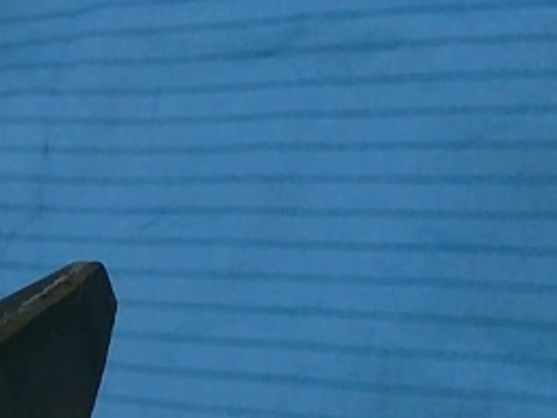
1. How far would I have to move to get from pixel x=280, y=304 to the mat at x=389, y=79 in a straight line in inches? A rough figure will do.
3
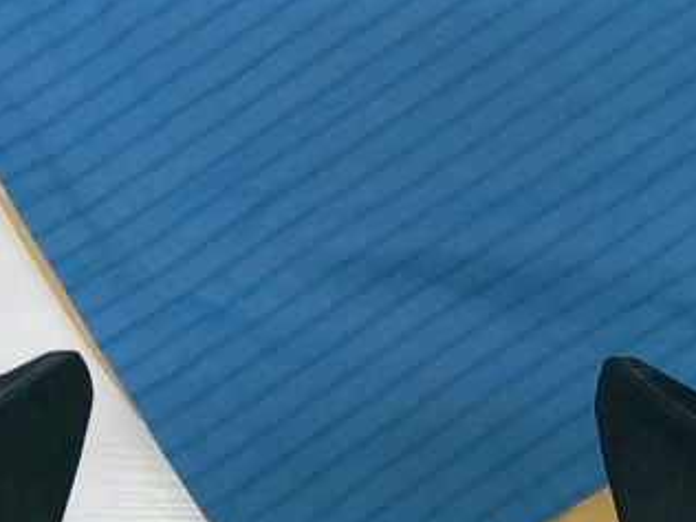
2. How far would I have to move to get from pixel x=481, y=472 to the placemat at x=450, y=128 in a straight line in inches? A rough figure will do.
5
